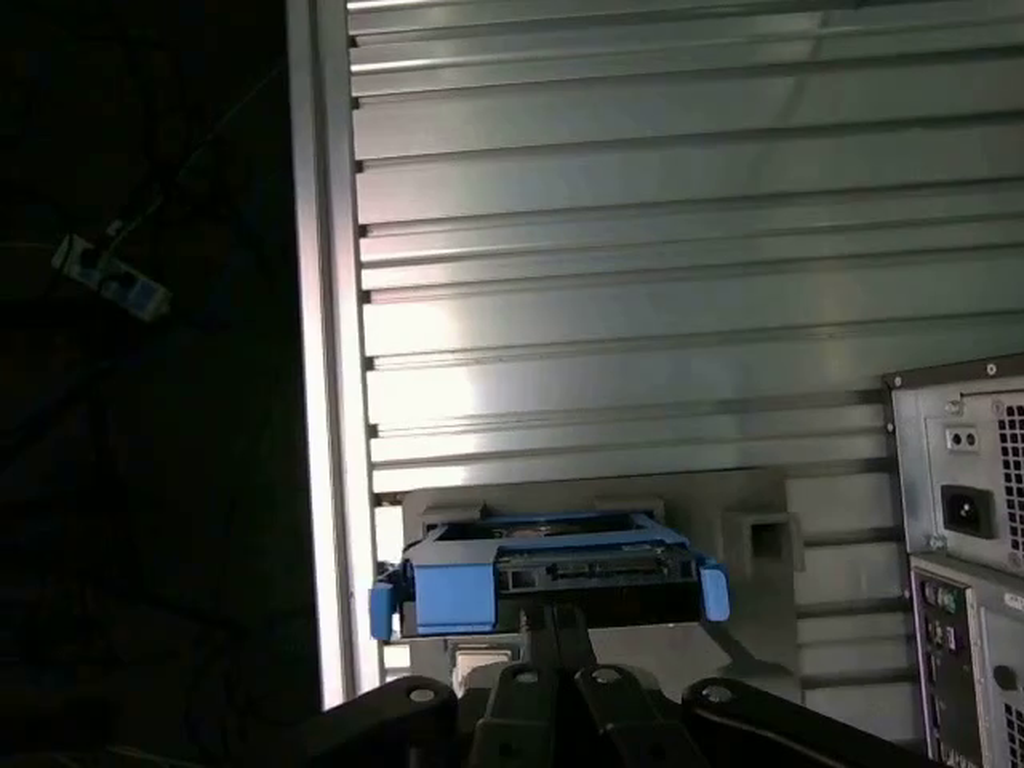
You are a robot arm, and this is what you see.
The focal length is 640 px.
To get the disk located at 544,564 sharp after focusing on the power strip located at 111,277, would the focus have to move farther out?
no
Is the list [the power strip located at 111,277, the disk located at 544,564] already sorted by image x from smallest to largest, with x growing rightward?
yes
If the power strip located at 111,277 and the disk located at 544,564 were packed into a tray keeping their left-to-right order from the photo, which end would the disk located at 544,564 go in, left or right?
right
